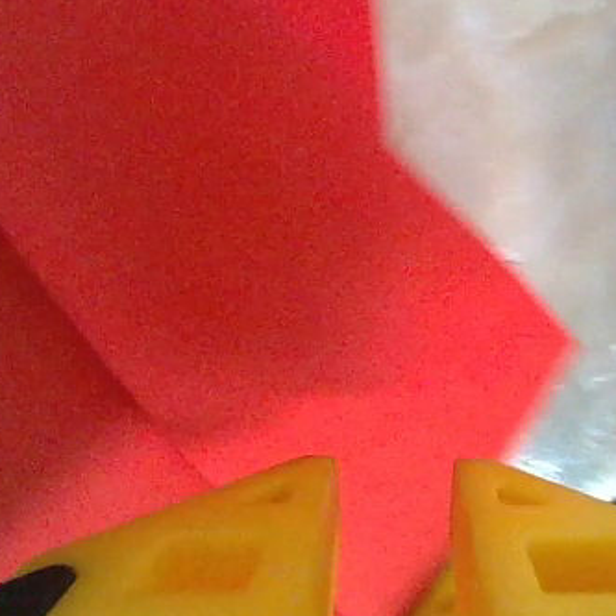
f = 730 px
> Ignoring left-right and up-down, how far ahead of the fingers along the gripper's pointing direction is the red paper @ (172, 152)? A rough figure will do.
14 mm forward.
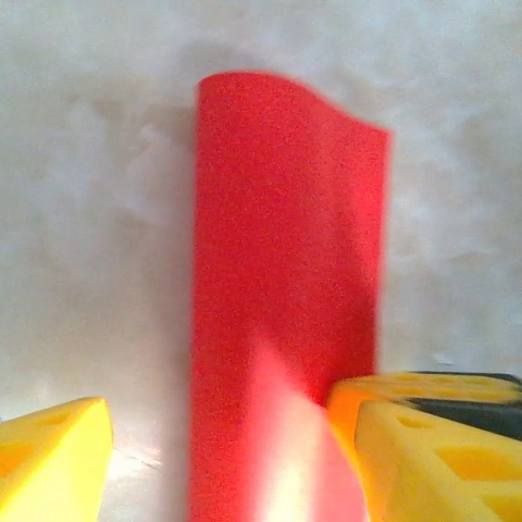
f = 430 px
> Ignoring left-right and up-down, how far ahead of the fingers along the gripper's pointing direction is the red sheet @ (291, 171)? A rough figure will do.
86 mm forward.
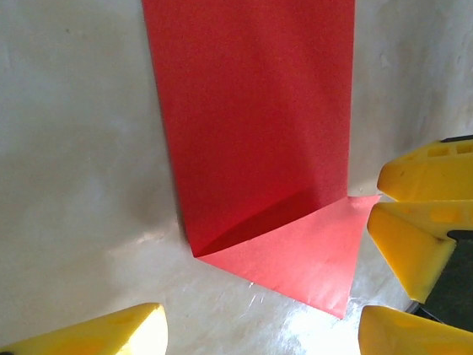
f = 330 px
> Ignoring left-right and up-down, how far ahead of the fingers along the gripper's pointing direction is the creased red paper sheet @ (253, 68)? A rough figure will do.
55 mm forward.
